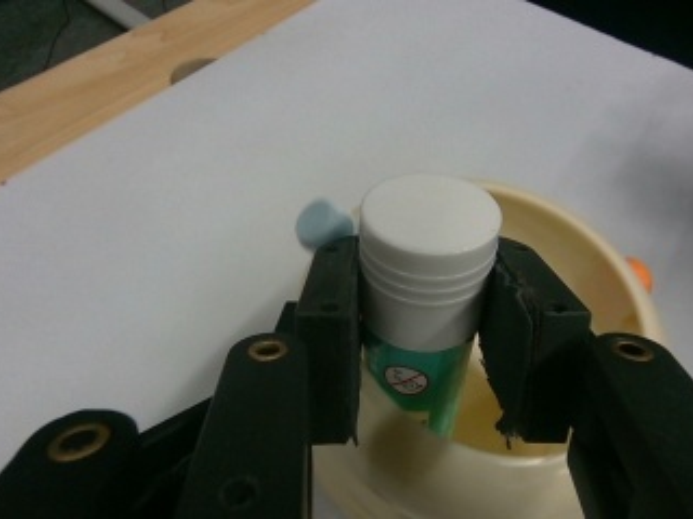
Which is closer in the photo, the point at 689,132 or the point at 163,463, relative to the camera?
the point at 163,463

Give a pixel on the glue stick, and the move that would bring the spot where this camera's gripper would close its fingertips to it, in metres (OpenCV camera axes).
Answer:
(427,273), offset (-0.003, -0.005, -0.032)

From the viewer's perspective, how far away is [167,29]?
1.261 feet

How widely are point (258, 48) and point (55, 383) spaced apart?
0.257 metres

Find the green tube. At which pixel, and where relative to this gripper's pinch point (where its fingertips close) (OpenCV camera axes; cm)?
(410, 375), offset (-0.4, 1.5, -2.1)

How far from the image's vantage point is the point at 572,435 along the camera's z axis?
0.240ft

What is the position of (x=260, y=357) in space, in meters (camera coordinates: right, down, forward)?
(-0.013, 0.015, 0.071)

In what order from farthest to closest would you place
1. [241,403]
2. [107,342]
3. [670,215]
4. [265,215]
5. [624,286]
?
1. [670,215]
2. [265,215]
3. [107,342]
4. [624,286]
5. [241,403]

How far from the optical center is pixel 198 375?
20.4cm

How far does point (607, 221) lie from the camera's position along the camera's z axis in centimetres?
27.0

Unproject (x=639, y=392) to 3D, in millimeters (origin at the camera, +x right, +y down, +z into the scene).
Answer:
(39, 18, 60)

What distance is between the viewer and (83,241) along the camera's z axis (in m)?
0.240

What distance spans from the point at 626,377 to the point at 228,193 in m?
0.232

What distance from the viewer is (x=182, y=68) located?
357mm

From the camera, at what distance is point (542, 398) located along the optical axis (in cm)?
7.5

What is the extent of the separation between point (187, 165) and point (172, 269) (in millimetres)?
71

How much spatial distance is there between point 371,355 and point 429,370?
0.012 m

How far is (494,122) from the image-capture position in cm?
31.5

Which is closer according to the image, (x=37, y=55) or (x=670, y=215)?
(x=670, y=215)
